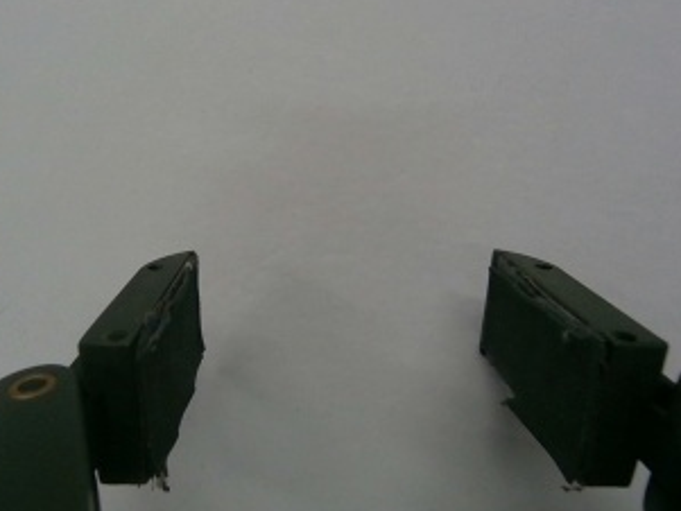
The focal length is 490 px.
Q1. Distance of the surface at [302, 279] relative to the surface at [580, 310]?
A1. about 0.065 m

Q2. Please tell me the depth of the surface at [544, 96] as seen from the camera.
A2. about 0.144 m

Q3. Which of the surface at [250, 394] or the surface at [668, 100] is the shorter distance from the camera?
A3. the surface at [250, 394]

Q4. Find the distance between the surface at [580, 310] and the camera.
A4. about 0.073 m

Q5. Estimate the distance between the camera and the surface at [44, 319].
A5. about 0.118 m

